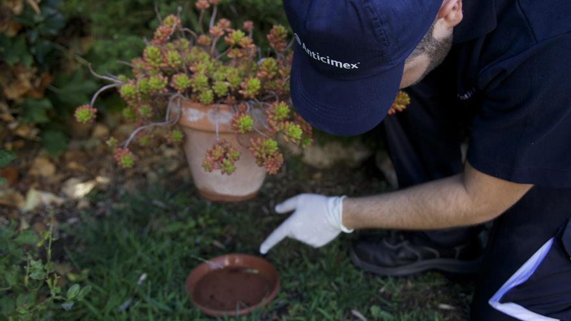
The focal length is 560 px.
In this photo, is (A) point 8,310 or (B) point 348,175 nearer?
(A) point 8,310

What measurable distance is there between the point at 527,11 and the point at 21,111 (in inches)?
83.7

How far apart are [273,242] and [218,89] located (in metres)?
0.68

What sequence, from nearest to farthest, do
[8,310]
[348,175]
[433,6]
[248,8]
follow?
[433,6] → [8,310] → [248,8] → [348,175]

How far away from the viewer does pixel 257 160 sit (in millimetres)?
1637

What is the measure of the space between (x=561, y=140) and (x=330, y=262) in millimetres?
1047

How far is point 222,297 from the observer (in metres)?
2.04

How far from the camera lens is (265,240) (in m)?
2.15

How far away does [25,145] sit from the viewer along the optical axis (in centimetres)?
278

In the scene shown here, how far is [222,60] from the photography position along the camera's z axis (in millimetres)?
2062

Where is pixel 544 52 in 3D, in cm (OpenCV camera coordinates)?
(64, -26, 137)

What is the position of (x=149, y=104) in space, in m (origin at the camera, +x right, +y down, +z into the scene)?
(-0.43, -0.18, 1.76)

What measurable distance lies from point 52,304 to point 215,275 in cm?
59

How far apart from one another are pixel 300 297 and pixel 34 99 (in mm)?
1509

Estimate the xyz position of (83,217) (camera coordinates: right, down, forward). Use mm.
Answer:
(-887, 251, 2451)

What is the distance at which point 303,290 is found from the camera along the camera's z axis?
212 centimetres

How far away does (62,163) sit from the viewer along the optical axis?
279 centimetres

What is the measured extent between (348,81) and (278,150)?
1.22 ft

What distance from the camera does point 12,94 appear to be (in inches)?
98.7

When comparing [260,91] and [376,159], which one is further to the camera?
[376,159]

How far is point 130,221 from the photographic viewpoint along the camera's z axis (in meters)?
2.40

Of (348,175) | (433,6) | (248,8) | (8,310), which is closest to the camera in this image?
(433,6)

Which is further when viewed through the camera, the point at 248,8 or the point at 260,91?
the point at 248,8
